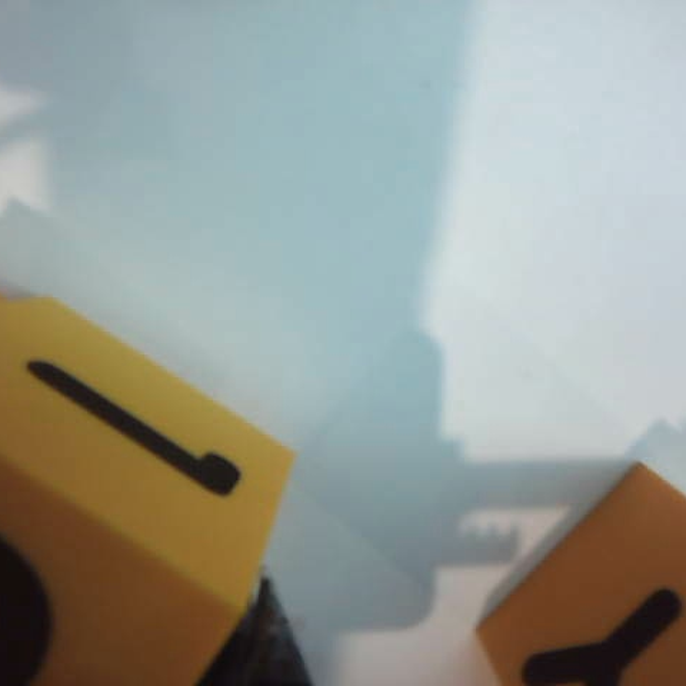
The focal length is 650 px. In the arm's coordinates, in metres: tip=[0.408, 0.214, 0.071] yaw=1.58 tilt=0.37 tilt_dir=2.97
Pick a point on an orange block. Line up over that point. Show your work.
Orange block: at (645, 599)
Where the gripper would land: (259, 490)
Offset right in the picture ≈ 0.069 m
Offset up in the picture ≈ -0.011 m
Picture right, in the arm's axes = (cos(yaw), sin(yaw)) = (cos(1.58), sin(1.58)) = (-0.009, 1.000)
Picture up, in the arm's axes = (-sin(yaw), cos(yaw)) = (-1.000, -0.009)
Move = offset right * picture right + offset up * picture up = 0.069 * (-0.009, 1.000) + (-0.011) * (-1.000, -0.009) = (0.010, 0.069) m
Goal = tip + move = (0.408, 0.214) + (0.010, 0.069) = (0.418, 0.283) m
Length of the move = sqrt(0.010^2 + 0.069^2) = 0.070 m
Lined up before the move (within 0.02 m)? 0.070 >= 0.02, so no
